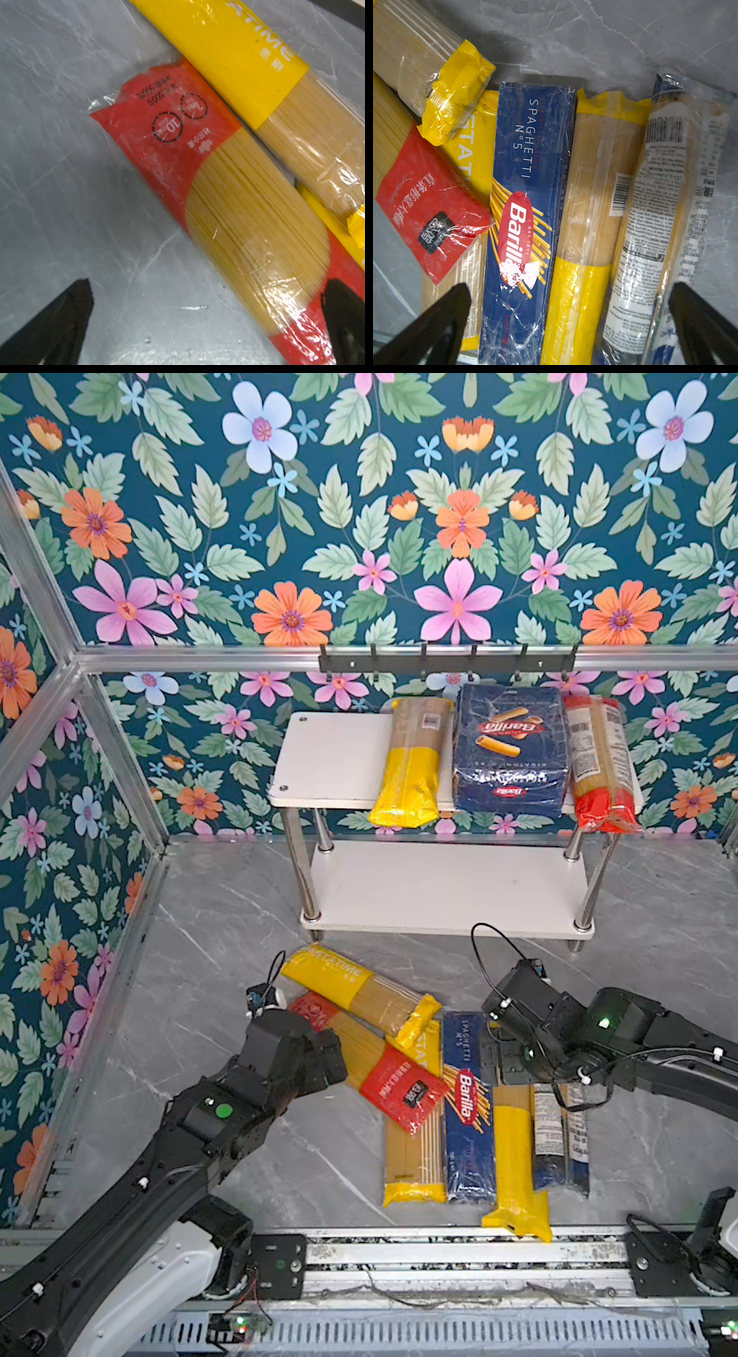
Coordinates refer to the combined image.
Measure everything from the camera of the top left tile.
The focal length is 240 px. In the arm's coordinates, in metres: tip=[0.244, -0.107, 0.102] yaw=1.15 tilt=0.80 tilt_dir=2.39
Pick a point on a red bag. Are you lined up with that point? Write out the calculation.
Red bag: at (234, 213)
Going straight down, the gripper lands at: (167, 264)
Offset right in the picture ~ 0.038 m
Offset up in the picture ~ 0.033 m
Picture right, in the arm's axes = (cos(yaw), sin(yaw)) = (cos(1.15), sin(1.15)) = (0.408, 0.913)
Picture up, in the arm's axes = (-sin(yaw), cos(yaw)) = (-0.913, 0.408)
Move = offset right * picture right + offset up * picture up = 0.038 * (0.408, 0.913) + 0.033 * (-0.913, 0.408) = (-0.015, 0.048) m
New position = tip + move = (0.244, -0.107) + (-0.015, 0.048) = (0.229, -0.059) m
Distance to move = sqrt((-0.015)**2 + 0.048**2) = 0.050 m
Lined up (within 0.02 m)? 0.050 >= 0.02, so no
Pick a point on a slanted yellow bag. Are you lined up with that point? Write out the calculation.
Slanted yellow bag: at (234, 46)
Going straight down, the gripper lands at: (167, 264)
Offset right in the picture ~ 0.038 m
Offset up in the picture ~ 0.152 m
Picture right, in the arm's axes = (cos(yaw), sin(yaw)) = (cos(1.15), sin(1.15)) = (0.408, 0.913)
Picture up, in the arm's axes = (-sin(yaw), cos(yaw)) = (-0.913, 0.408)
Move = offset right * picture right + offset up * picture up = 0.038 * (0.408, 0.913) + 0.152 * (-0.913, 0.408) = (-0.123, 0.097) m
New position = tip + move = (0.244, -0.107) + (-0.123, 0.097) = (0.121, -0.010) m
Distance to move = sqrt((-0.123)**2 + 0.097**2) = 0.157 m
Lined up (within 0.02 m)? 0.157 >= 0.02, so no
